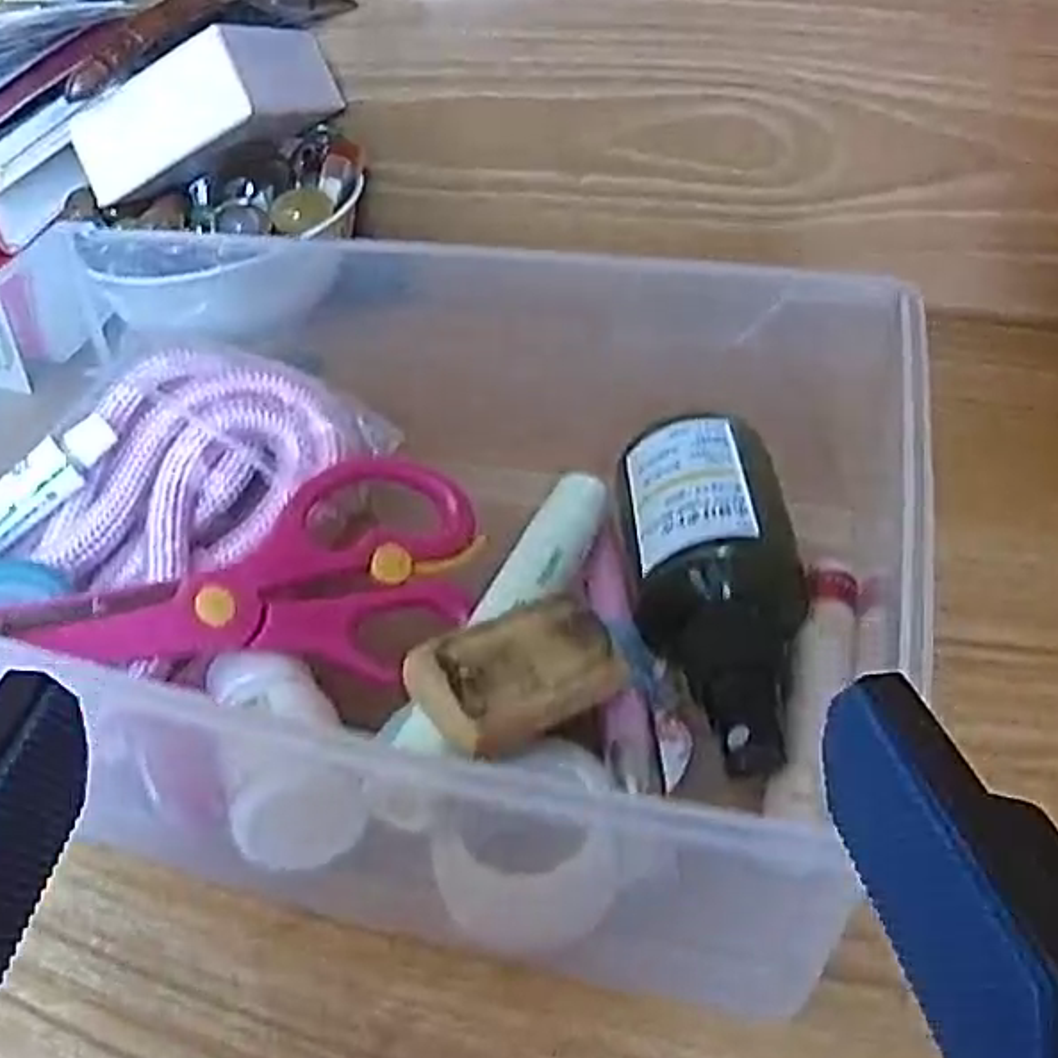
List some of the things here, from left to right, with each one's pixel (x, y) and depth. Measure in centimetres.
white bowl: [197, 286], 33.0 cm
pink white rope: [211, 448], 28.1 cm
wooden block eraser: [493, 689], 20.2 cm
dark green bottle: [714, 552], 23.3 cm

